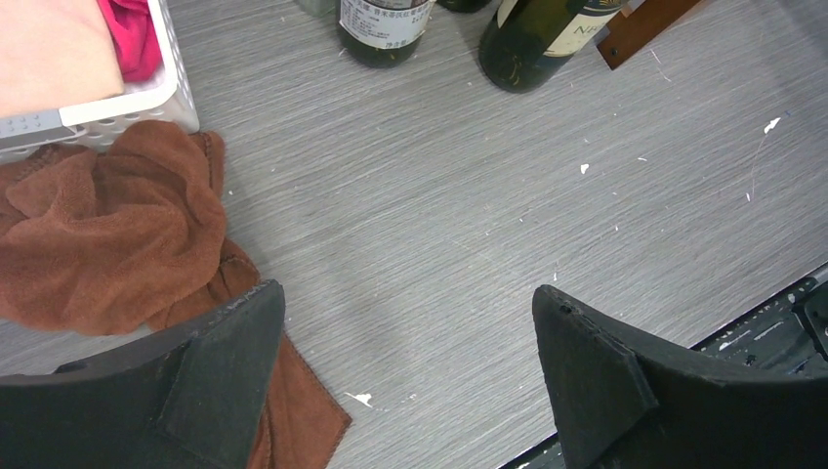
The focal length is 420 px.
Projected onto the approach axis, the distance from the fingertips to the wine bottle at x=381, y=24 comes to 228 millimetres.
Projected onto the approach axis, the distance from the fingertips to the brown cloth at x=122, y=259 comes to 65 millimetres.
Compared with the fingertips, the brown cloth sits off to the side by 168 millimetres to the left.
The lateral shift required before the jaws line up with the wine bottle at x=381, y=24 is 21 millimetres to the left.
